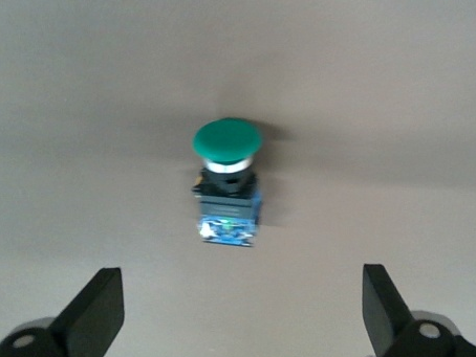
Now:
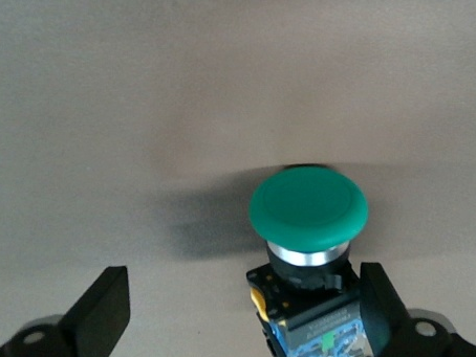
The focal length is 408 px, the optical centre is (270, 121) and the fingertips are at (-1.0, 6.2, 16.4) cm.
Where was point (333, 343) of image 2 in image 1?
[230, 228]
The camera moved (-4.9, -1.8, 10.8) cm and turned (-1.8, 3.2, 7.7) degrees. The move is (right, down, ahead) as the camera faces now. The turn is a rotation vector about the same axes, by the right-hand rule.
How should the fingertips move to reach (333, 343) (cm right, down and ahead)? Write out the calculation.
Same point in image 1: (230, 228)
Lens distortion: small
Corrected for the turn = (230, 228) rotated by (1.8, -3.2, -7.7) degrees = (221, 221)
Parallax in y = 221 - 343 = -122 px
Pixels from centre = 221 - 121 = 100 px
Depth = (focal length × move down - pixels from centre × move ahead) / parallax = (408 × (-1.8) - 100 × 10.8) / (-122) = (-734.4 - 1080) / (-122) = -1814.4 / (-122) = 14.9 cm
Right of the camera = (x - centre x) × depth / focal length = (333 - 270) × 14.9 / 408 = 2.3 cm
Down from the camera = (y - centre y) × depth / focal length = (343 - 121) × 14.9 / 408 = 8.1 cm
Offset = (right, down, depth) - fingertips = (2.3, 8.1, 14.9) - (-1.0, 6.2, 16.4) = (3.3, 1.9, -1.5) cm
If I closed now, would that point be between the fingertips? no
